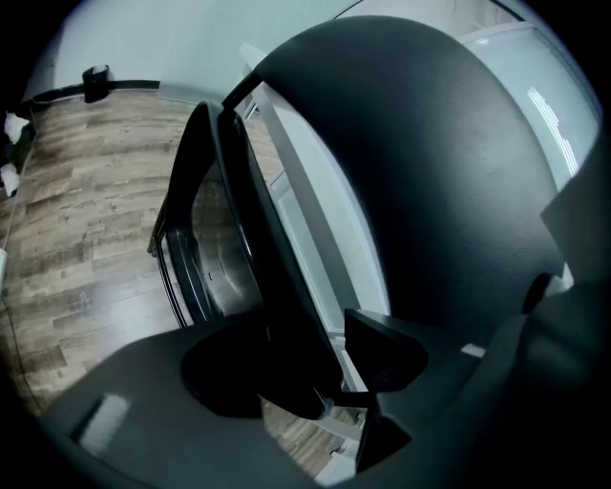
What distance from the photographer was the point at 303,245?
994 mm

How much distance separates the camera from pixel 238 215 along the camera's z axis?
0.10m

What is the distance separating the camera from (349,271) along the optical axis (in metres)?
0.12

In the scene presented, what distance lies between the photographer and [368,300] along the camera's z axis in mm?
117

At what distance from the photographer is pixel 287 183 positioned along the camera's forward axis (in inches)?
35.03
